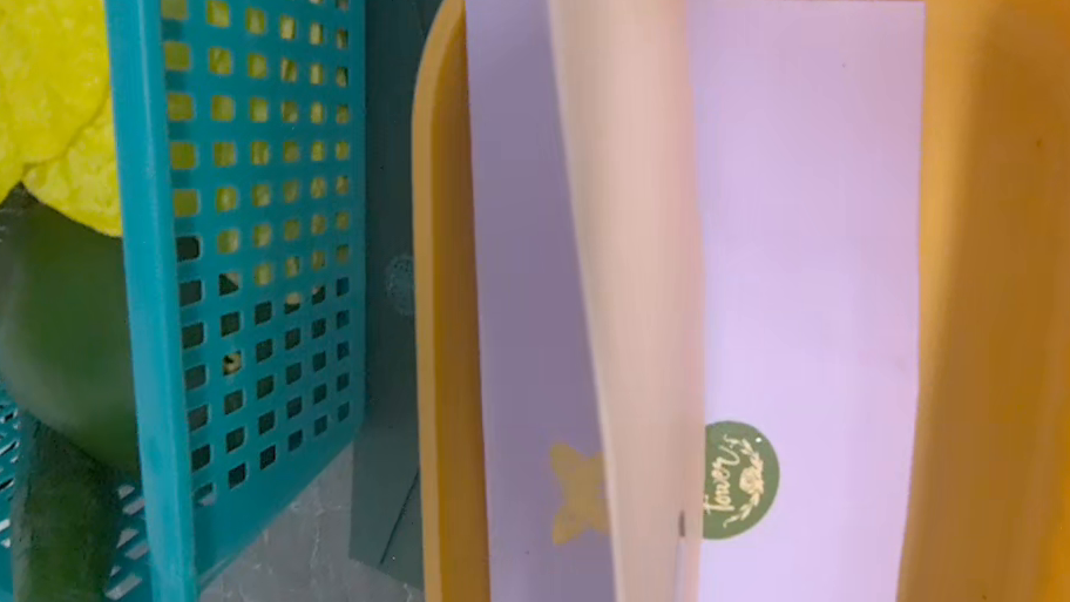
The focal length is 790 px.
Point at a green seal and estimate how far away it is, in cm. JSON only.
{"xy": [740, 459], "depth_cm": 18.0}
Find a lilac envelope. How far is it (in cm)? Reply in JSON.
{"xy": [804, 67], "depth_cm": 16.6}
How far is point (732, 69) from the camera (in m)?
0.162
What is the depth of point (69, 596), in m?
0.204
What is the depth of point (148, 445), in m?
0.185
